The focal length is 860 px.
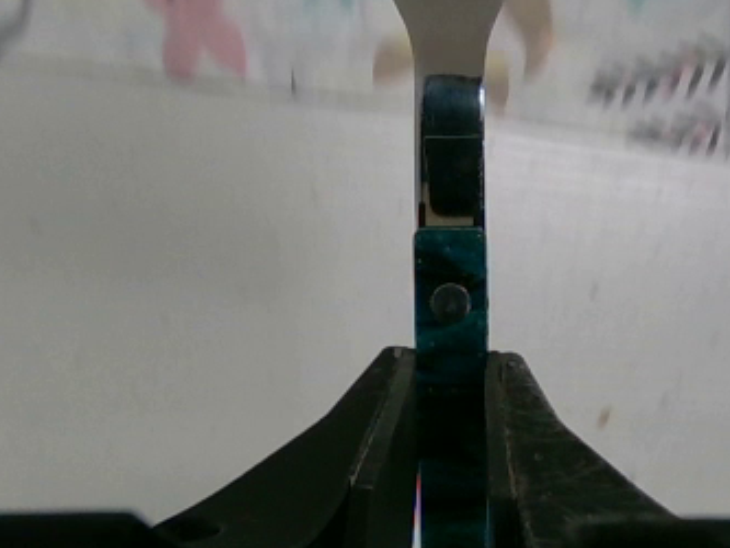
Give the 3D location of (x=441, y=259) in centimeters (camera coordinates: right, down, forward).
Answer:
(1.2, -0.2, 13.7)

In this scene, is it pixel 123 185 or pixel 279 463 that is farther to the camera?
pixel 123 185

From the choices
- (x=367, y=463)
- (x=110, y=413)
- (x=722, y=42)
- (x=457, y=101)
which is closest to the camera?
(x=367, y=463)

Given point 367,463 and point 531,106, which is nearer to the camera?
point 367,463

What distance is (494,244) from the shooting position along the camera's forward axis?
30.6 cm

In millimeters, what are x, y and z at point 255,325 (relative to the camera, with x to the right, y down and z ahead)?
(-36, 17, 298)

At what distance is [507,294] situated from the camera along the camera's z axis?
30.5 centimetres

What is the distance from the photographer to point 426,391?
0.448 feet

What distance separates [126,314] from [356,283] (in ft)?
0.249

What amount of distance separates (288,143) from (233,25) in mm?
44

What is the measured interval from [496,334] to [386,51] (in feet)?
0.353

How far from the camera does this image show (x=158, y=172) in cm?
29.8

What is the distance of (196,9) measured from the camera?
0.300 meters

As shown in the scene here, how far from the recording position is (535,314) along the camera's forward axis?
30.6 cm

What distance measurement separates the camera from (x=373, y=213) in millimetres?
303

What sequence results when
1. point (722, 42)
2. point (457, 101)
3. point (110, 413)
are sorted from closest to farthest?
1. point (457, 101)
2. point (110, 413)
3. point (722, 42)

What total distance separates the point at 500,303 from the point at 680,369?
0.242 ft

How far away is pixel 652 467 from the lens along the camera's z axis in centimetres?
30.6

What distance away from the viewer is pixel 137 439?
29.2 centimetres

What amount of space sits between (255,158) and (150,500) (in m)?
0.118

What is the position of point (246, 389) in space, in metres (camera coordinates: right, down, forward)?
(-0.039, 0.039, 0.296)

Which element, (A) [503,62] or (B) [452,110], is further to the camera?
(A) [503,62]

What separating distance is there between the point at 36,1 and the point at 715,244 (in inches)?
9.97
